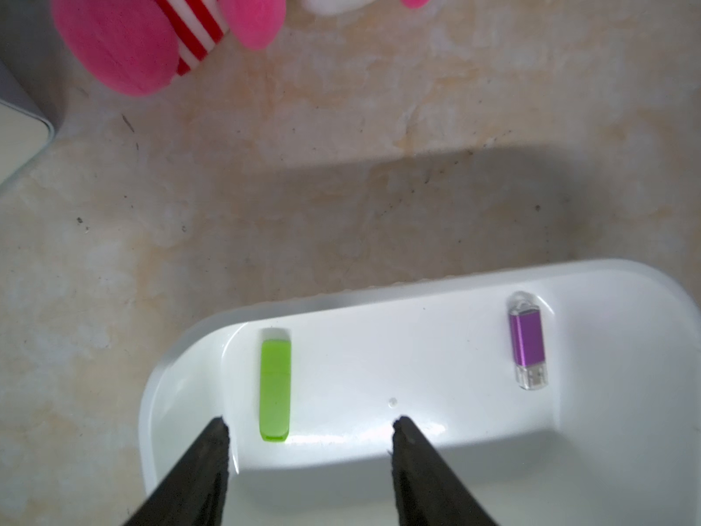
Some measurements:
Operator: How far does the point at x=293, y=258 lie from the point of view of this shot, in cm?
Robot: Estimated at 18.1cm.
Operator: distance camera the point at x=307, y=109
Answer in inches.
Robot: Looks like 6.9in.
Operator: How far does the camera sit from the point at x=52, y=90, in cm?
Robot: Estimated at 15.5cm.
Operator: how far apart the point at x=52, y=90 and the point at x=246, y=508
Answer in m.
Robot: Roughly 0.268m in a straight line.
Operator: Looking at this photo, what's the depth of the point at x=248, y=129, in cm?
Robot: Around 17.2cm.
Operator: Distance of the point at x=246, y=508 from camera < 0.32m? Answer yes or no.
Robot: yes
